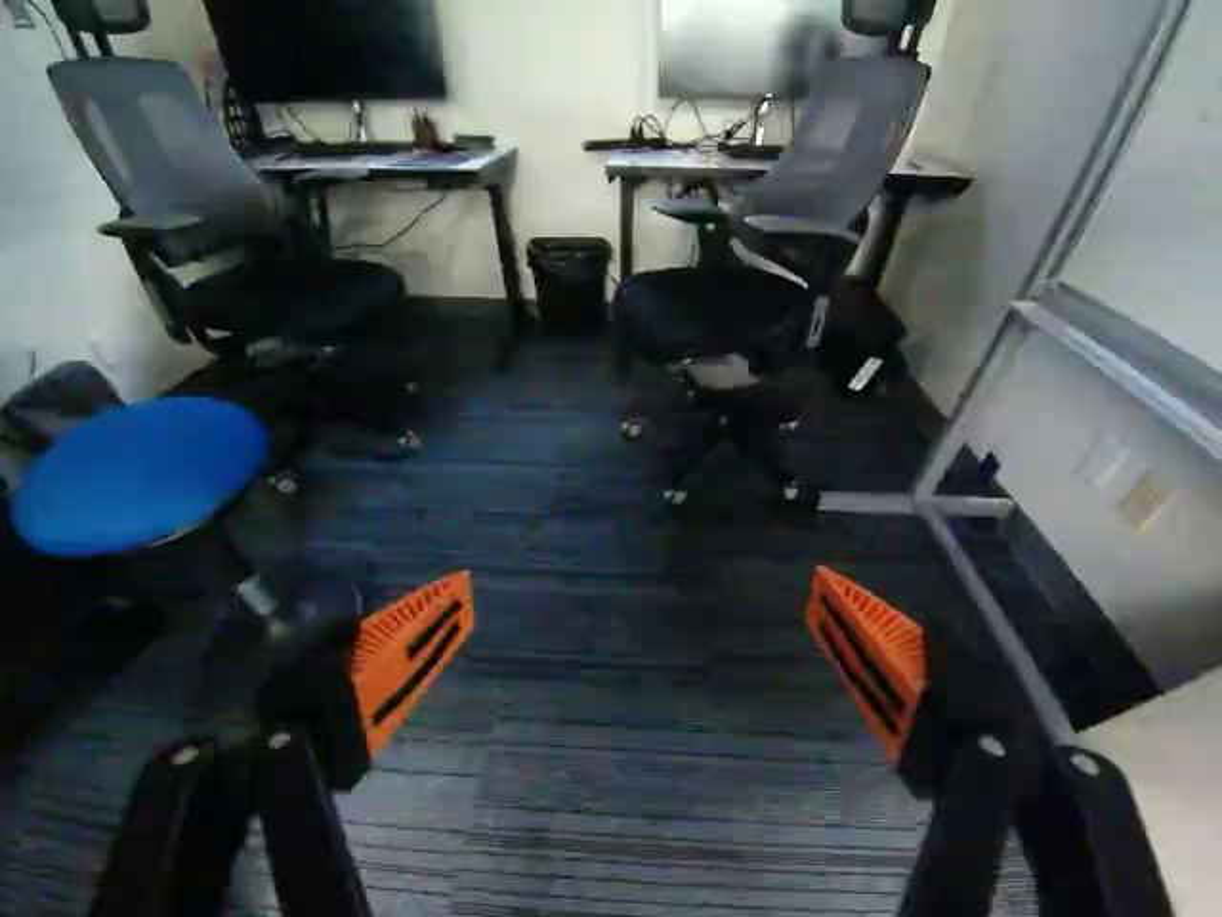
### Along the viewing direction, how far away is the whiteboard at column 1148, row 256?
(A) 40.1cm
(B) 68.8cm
B

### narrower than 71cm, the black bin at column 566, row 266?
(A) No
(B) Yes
B

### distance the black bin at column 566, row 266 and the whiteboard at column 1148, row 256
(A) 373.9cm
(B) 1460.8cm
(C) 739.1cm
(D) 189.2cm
D

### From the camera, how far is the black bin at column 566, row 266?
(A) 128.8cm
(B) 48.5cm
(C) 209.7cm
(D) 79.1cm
C

